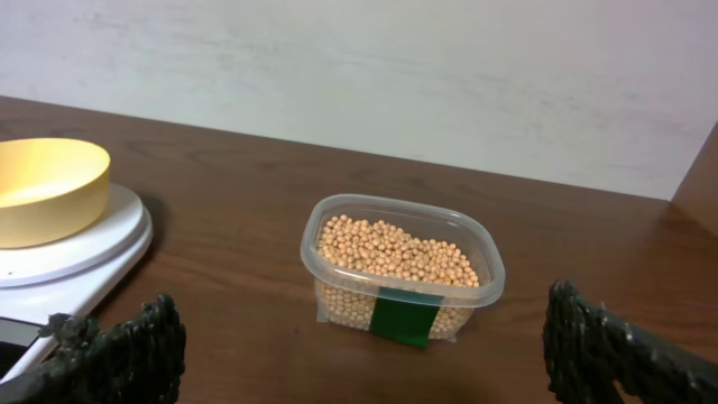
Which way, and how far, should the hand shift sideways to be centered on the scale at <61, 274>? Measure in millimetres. From here, 220 millimetres to the left.
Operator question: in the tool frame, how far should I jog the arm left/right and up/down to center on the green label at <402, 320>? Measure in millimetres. Shift 34 millimetres to the right and 127 millimetres down.
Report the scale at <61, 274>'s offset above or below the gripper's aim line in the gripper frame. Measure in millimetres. The TCP, moving up or down in the end effector's frame to center on the scale at <61, 274>, needs to go 90 millimetres down.
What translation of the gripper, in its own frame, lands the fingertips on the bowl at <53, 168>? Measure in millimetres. Using the gripper's own axes, the move from the fingertips to the bowl at <53, 168> is 278 millimetres to the left, 40 millimetres down and 238 millimetres forward.
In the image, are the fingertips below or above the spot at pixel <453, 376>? In the image, the fingertips are above the spot at pixel <453, 376>.
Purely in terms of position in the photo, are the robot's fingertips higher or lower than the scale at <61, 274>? The robot's fingertips are lower in the photo.
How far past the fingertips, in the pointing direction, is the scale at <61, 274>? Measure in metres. Something like 0.147 metres.
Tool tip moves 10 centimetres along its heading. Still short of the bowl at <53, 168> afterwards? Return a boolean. true
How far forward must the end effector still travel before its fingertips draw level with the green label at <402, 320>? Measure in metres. 0.142 metres ahead.
